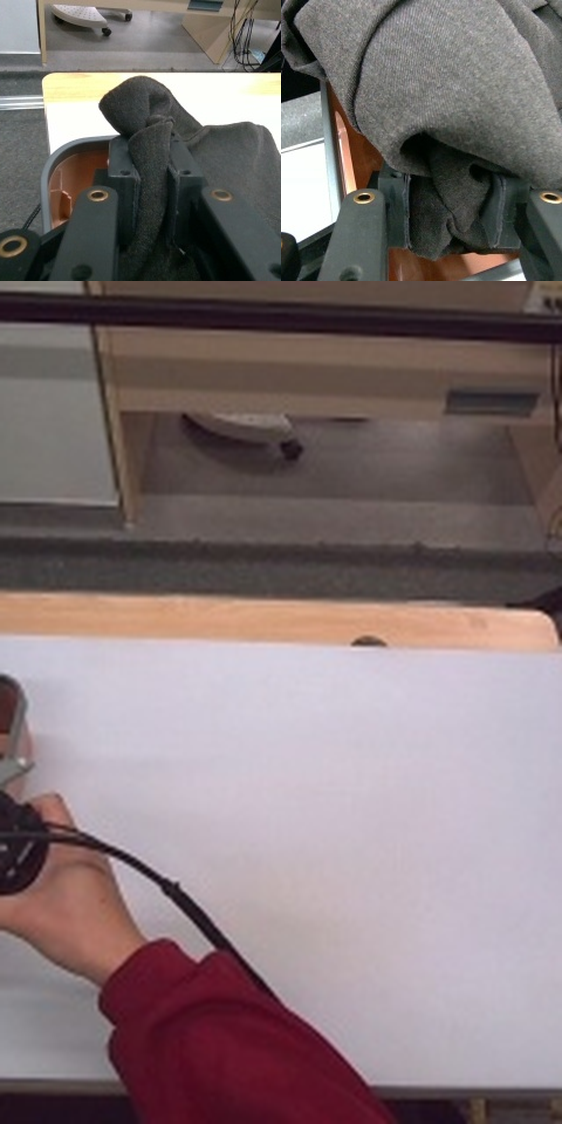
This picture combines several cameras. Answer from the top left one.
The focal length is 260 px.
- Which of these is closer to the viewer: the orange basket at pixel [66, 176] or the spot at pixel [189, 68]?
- the orange basket at pixel [66, 176]
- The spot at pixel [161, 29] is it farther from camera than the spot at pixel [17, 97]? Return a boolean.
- true
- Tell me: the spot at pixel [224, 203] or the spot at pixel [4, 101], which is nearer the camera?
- the spot at pixel [224, 203]
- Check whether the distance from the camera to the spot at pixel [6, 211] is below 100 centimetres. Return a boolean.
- true
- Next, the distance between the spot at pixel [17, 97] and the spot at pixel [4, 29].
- roughly 33.4 centimetres
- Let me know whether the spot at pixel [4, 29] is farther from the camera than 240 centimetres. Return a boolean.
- false
